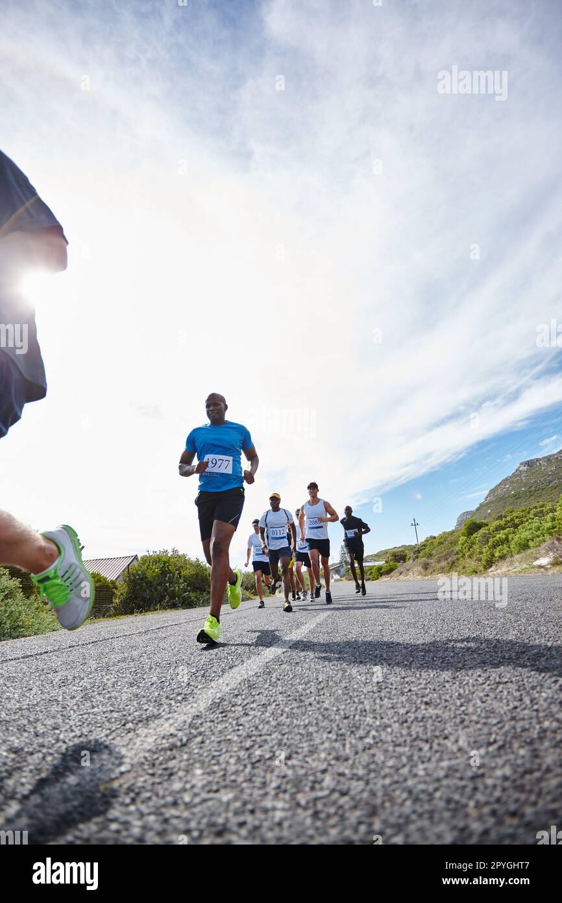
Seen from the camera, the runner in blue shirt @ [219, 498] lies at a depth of 4.02 meters.
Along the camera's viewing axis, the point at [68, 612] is 2.60 meters out.
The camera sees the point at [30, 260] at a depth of 2.47 meters.
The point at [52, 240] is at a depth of 2.51 meters.
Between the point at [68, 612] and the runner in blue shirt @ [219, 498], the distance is 1.59 meters.
